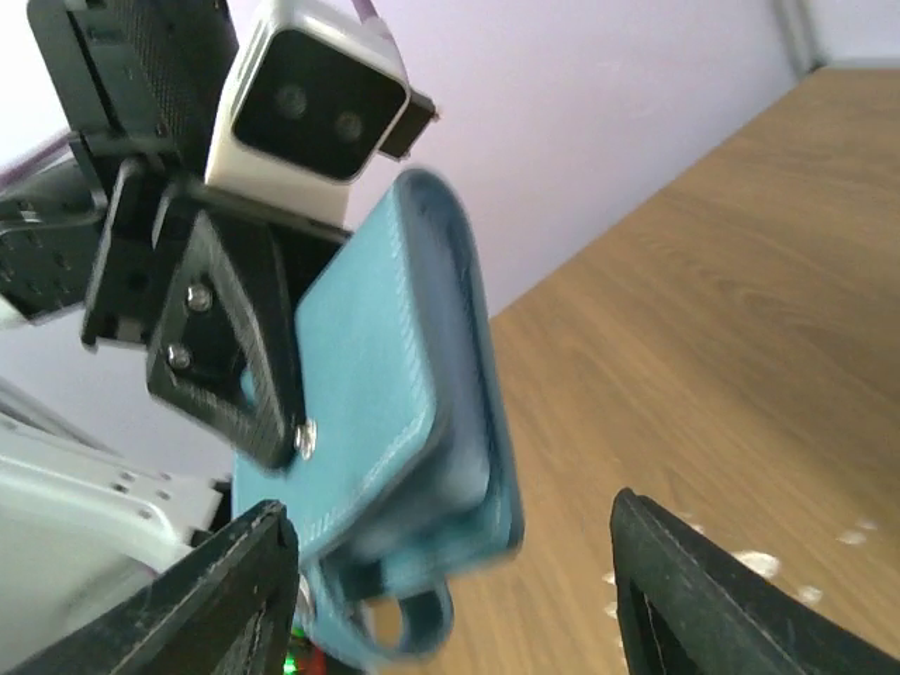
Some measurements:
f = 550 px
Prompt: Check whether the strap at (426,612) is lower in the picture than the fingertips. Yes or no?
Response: Yes

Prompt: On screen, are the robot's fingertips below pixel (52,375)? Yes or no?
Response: Yes

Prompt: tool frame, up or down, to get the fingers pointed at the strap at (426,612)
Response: Down

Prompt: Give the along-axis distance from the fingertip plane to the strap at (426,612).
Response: 1.1 cm

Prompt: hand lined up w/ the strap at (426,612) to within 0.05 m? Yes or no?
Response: Yes

